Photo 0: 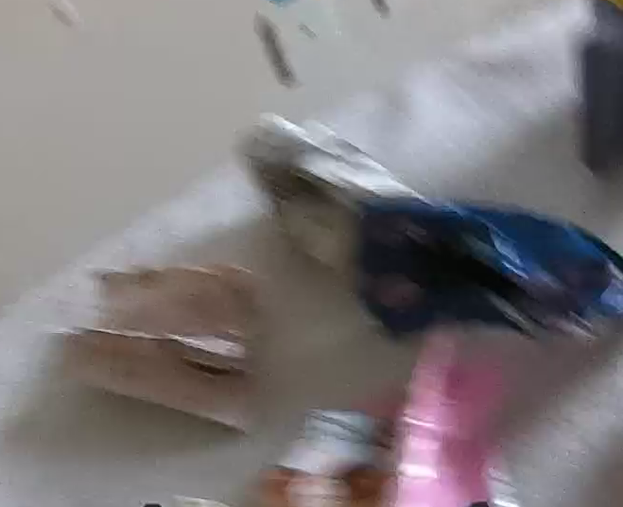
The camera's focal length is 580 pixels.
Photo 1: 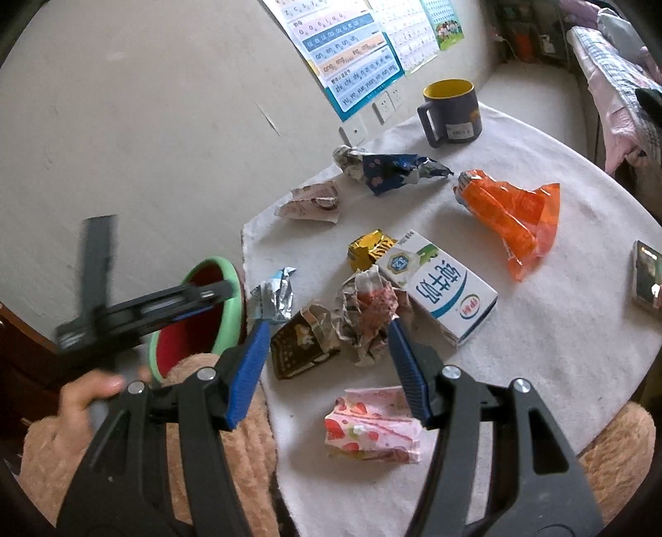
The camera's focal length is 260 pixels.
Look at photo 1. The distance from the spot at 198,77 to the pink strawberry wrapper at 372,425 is sixty-six centimetres.
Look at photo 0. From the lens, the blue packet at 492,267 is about nineteen centimetres away.
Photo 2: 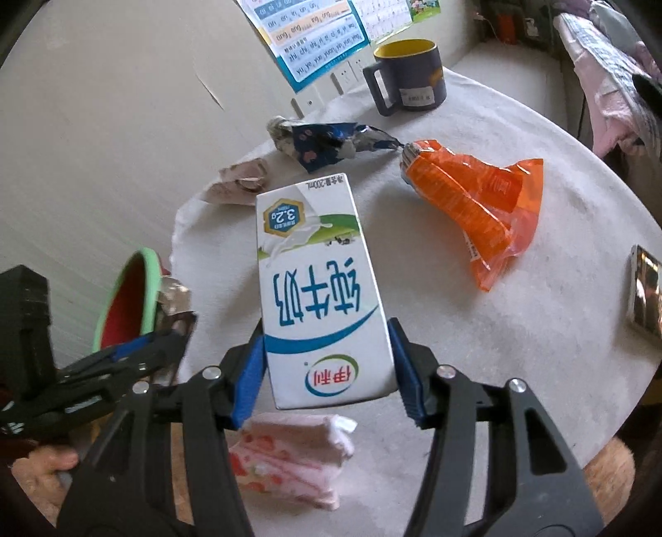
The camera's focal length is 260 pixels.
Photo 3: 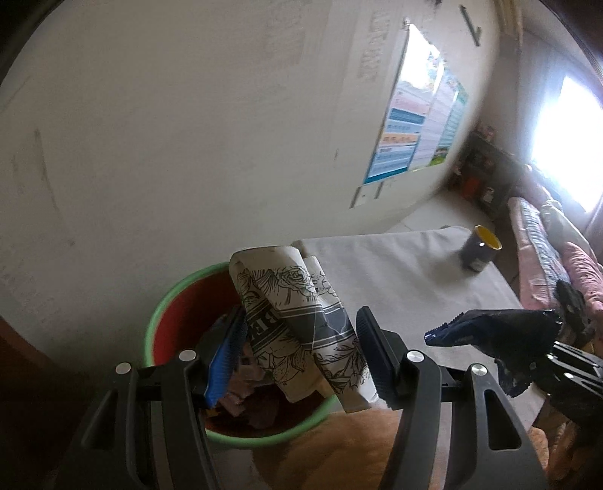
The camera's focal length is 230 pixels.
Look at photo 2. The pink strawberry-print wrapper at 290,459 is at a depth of twelve centimetres.
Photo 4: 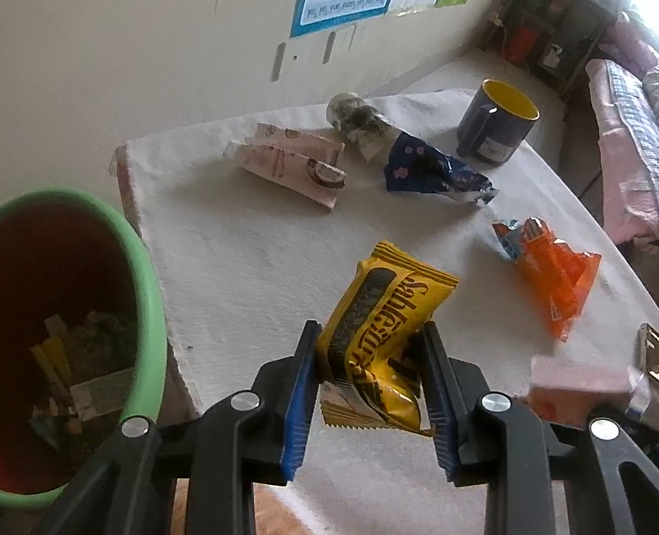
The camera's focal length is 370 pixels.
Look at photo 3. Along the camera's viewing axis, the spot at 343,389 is eight centimetres out.
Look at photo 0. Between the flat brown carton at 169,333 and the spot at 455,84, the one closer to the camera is the flat brown carton at 169,333.
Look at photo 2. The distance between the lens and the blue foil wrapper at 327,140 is twenty-five centimetres.
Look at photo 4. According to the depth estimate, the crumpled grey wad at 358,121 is thirty-six centimetres from the camera.
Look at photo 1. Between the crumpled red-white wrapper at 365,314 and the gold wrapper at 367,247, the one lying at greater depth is the gold wrapper.
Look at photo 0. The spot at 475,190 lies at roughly twenty-six centimetres from the camera.
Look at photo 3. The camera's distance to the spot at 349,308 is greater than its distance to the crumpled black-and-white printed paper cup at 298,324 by twenty-three centimetres.
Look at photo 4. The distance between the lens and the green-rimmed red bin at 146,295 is twenty-one centimetres.
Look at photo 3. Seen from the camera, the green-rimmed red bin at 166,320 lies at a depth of twenty-five centimetres.
